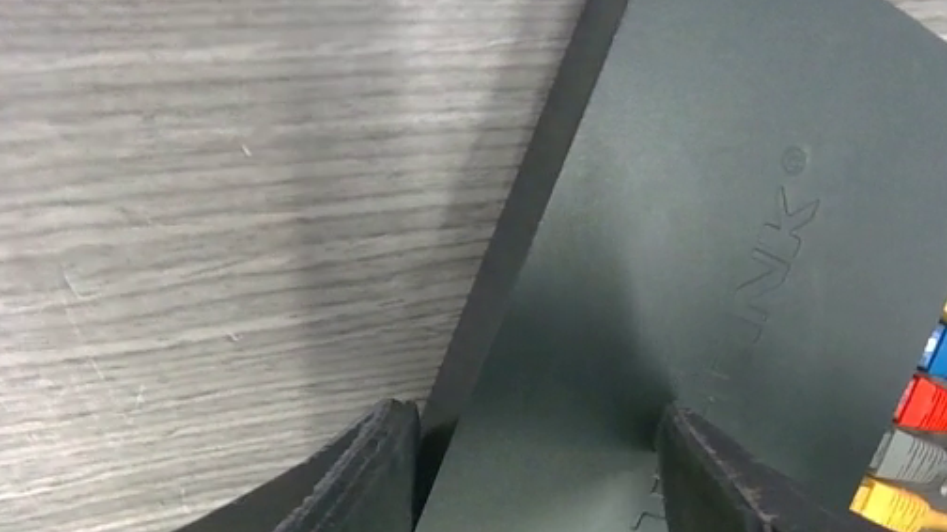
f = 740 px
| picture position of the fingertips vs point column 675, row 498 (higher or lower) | higher |
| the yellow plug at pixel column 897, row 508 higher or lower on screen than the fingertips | lower |
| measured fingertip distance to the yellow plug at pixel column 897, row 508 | 4.1 inches |
